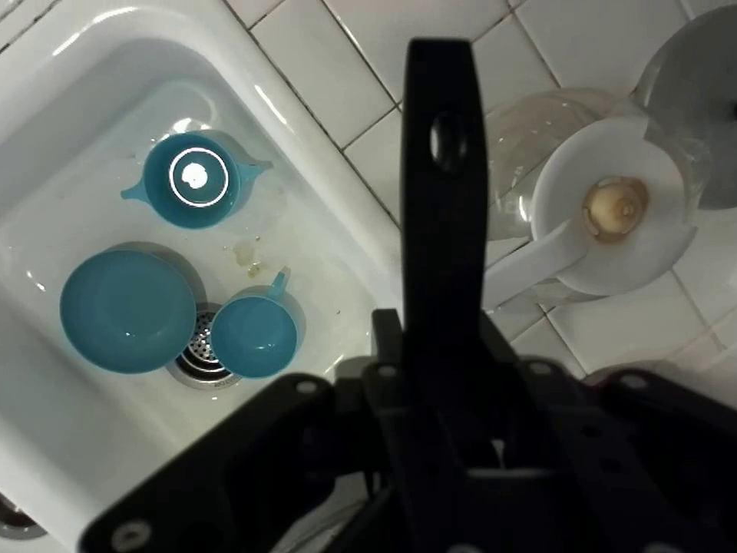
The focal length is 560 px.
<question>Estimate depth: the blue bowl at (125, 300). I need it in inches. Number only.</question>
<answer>25.5</answer>
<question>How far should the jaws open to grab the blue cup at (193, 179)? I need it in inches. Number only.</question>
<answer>3.9</answer>
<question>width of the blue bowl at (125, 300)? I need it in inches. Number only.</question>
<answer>5.7</answer>
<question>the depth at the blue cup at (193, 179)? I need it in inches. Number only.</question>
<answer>23.6</answer>
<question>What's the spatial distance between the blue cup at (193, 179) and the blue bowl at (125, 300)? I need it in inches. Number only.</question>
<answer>6.5</answer>
